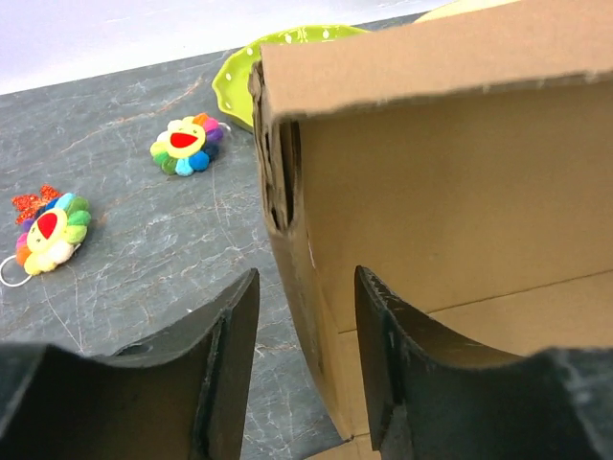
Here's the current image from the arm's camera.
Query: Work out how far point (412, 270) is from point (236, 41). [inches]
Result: I'd say 16.9 inches.
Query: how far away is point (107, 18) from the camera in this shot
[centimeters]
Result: I'd say 46.0 centimeters.
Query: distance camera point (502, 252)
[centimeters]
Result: About 21.1 centimeters from the camera.
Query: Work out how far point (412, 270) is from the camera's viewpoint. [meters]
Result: It's about 0.208 meters away.
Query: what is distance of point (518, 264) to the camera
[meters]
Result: Somewhere near 0.220 meters.
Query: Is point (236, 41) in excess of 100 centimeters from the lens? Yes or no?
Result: No
